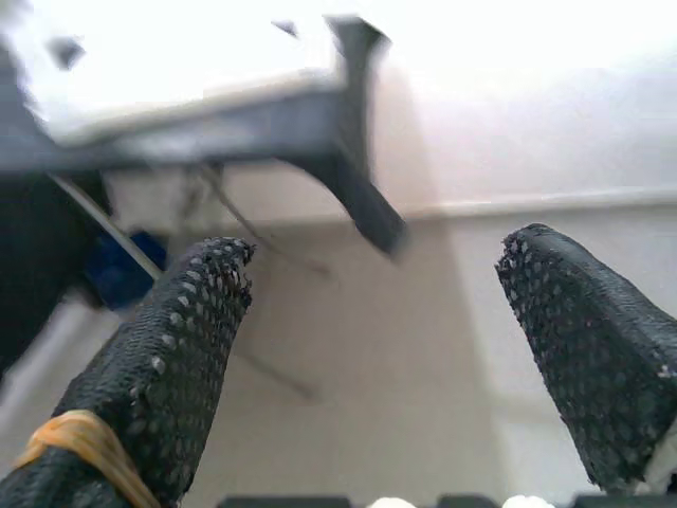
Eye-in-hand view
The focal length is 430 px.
Prompt: So is the point at [629, 291] further from the camera than 4 centimetres, would you say?
Response: yes

Prompt: What's the camera's distance to the point at [585, 392] (cm)? No need to be exact. Write numbers in words.
Response: seven centimetres

Prompt: Who's closer to the camera, the point at [120, 112] or the point at [534, 257]?
Response: the point at [534, 257]

Prompt: What's the depth of the point at [98, 399] in this frame (cm)? No need to be exact. Write numbers in words.
Response: nine centimetres

